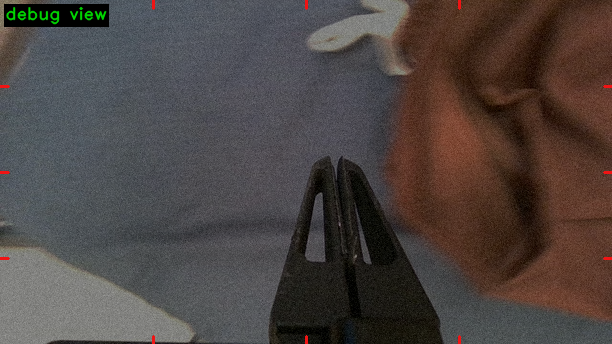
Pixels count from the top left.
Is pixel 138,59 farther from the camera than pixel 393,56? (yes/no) yes
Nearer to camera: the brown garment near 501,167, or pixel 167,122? the brown garment near 501,167
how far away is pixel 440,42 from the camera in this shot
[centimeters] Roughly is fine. 14cm
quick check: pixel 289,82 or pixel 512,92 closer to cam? pixel 512,92
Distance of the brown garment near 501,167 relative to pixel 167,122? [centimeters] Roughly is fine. 19cm
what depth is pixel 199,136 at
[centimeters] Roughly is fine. 19cm
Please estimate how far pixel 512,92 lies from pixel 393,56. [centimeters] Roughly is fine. 6cm
